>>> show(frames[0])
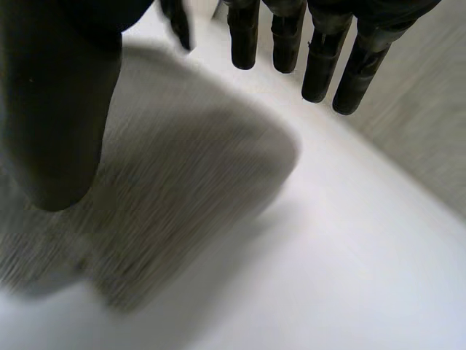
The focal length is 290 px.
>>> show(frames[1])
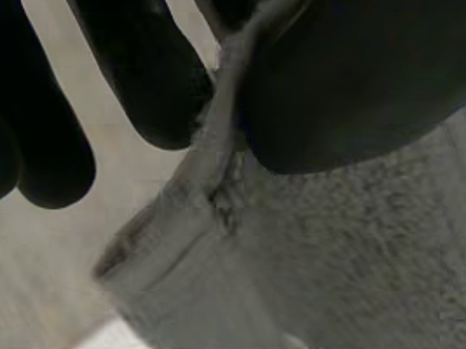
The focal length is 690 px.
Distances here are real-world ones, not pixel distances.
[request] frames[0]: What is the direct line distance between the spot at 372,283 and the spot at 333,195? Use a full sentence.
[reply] As the crow flies, the spot at 372,283 to the spot at 333,195 is 125 mm.
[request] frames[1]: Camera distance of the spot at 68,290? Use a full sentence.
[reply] The spot at 68,290 appears at a camera distance of 703 mm.
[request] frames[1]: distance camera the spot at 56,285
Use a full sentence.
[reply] The picture puts the spot at 56,285 at a depth of 699 mm.
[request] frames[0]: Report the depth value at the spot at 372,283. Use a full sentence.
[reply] The spot at 372,283 has a depth from the camera of 256 mm.
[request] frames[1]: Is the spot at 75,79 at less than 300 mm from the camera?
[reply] Nope
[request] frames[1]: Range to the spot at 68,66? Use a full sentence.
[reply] Relative to the camera, the spot at 68,66 sits at a depth of 671 mm.
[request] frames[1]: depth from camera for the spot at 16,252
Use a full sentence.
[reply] From the lens, the spot at 16,252 is about 685 mm away.
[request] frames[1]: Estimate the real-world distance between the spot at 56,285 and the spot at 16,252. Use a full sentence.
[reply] Taking depth into account, the spot at 56,285 and the spot at 16,252 are 55 mm apart.
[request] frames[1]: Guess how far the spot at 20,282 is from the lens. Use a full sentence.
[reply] Measured from the camera, the spot at 20,282 is 690 mm away.
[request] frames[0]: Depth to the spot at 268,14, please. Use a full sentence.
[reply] The distance from the camera to the spot at 268,14 is 753 mm.
